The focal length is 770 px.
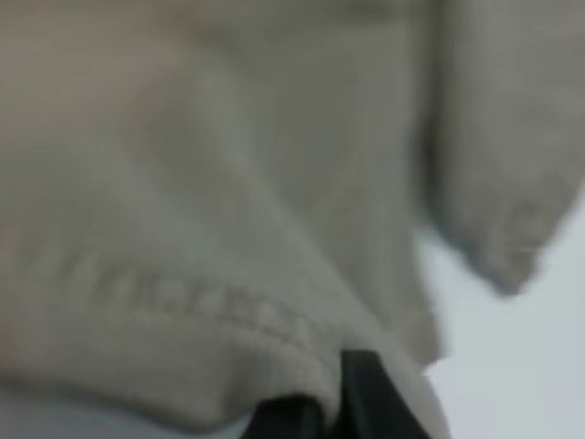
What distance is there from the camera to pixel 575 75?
33.3 centimetres

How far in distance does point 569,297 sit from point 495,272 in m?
0.05

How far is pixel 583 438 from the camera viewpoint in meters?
0.36

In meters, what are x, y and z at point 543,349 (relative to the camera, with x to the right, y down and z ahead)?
(0.110, 0.057, 0.339)

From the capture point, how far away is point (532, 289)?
13.10 inches

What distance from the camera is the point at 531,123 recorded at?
0.32 metres

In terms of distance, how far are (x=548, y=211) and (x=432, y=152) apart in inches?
2.55

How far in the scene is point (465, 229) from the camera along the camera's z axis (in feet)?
1.01

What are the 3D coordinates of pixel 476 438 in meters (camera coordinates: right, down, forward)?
(0.075, 0.089, 0.316)

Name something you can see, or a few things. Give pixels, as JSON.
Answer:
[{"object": "hem", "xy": [182, 303]}]

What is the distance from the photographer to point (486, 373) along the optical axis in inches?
12.52

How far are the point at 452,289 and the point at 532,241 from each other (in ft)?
0.15

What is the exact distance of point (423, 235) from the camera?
30.6cm

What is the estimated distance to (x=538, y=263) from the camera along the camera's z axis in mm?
329

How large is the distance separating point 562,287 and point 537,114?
0.08m
